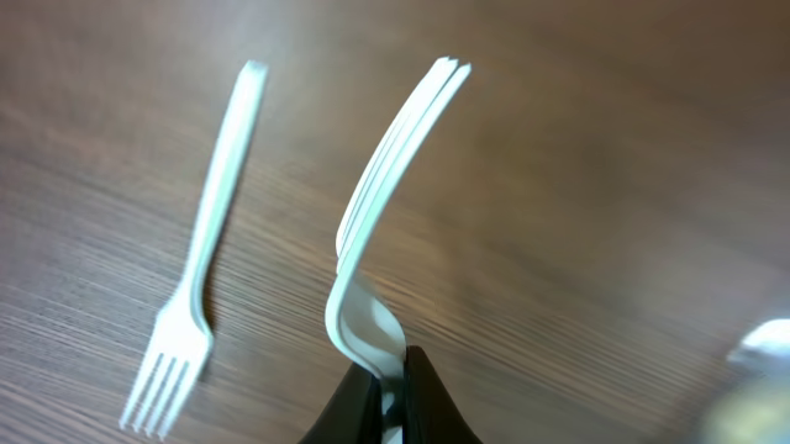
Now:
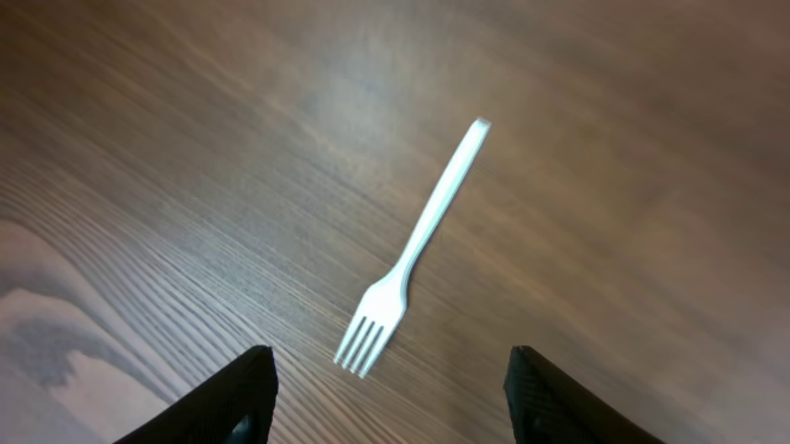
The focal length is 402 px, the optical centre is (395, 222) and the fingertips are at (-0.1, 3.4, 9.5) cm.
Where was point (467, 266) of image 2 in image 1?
[277, 265]
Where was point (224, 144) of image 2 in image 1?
out of view
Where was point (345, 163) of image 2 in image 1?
[79, 154]
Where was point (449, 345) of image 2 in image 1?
[277, 364]
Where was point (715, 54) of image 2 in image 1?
out of view
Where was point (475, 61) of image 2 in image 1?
out of view
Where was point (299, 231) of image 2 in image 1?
[44, 258]
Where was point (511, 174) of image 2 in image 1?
[310, 134]
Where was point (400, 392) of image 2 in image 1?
[234, 431]
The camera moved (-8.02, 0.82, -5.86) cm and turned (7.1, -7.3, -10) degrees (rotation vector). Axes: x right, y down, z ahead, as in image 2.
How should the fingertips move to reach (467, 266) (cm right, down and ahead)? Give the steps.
Match in image 1: (277, 265)
Lens distortion: small
Corrected for the turn = (277, 265) rotated by (-7.1, 7.3, 10) degrees = (319, 297)
Parallax in x = 319 - 467 = -148 px
Pixels from centre = 319 - 395 = -76 px
Depth = (focal length · move right - pixels from centre · move ahead) / parallax = (402 · (-8.02) - (-76) · (-5.86)) / (-148) = (-3224.04 - 445.36) / (-148) = -3669.4 / (-148) = 24.8 cm
Right of the camera = (x - centre x) · depth / focal length = (467 - 395) · 24.8 / 402 = 4.4 cm
Down from the camera = (y - centre y) · depth / focal length = (266 - 222) · 24.8 / 402 = 2.7 cm
From the fingertips = (right, down, depth) - fingertips = (4.4, 2.7, 24.8) - (-0.1, 3.4, 9.5) = (4.5, -0.7, 15.3) cm
Between the fingers? no
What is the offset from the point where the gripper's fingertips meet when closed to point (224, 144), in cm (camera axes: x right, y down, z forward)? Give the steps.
Match in image 1: out of view, so can't triangulate
Depth ≈ 26.8 cm
Right of the camera = (x - centre x) · depth / focal length = (224 - 395) · 26.8 / 402 = -11.4 cm
Down from the camera = (y - centre y) · depth / focal length = (144 - 222) · 26.8 / 402 = -5.2 cm
From the fingertips = (right, down, depth) - fingertips = (-11.4, -5.2, 26.8) - (-0.1, 3.4, 9.5) = (-11.3, -8.6, 17.3) cm
Between the fingers? no
